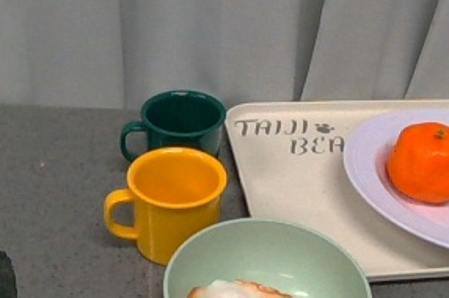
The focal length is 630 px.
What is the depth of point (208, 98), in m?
0.58
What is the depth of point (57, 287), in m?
0.47
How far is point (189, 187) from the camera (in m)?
0.51
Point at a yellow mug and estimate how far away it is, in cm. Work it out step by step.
Pixel: (175, 190)
Edges: (137, 242), (204, 153)
Apparent size = √((204 − 137)² + (242 − 153)²) = 111 px
True size ≈ 8.8 cm
Distance from the camera = focal length × true size / apparent size = 630 × 8.8 / 111 = 49.9 cm
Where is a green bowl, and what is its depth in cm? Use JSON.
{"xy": [289, 258], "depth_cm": 45.8}
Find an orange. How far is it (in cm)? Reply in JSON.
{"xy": [429, 163], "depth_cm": 54.0}
